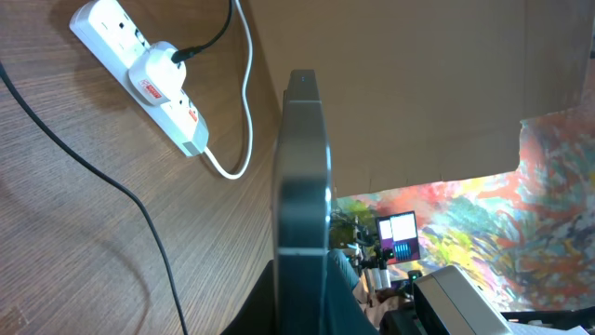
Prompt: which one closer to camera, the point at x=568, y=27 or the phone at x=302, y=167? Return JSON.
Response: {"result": "phone at x=302, y=167"}

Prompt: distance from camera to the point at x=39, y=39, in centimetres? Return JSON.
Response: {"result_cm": 25.8}

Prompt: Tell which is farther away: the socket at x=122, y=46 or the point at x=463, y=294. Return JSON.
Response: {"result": "socket at x=122, y=46"}

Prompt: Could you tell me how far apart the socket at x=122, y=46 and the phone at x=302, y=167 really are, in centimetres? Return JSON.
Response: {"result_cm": 34.2}

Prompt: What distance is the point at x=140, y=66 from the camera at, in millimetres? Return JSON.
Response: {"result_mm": 311}

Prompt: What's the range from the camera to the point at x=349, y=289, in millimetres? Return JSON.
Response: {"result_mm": 72}

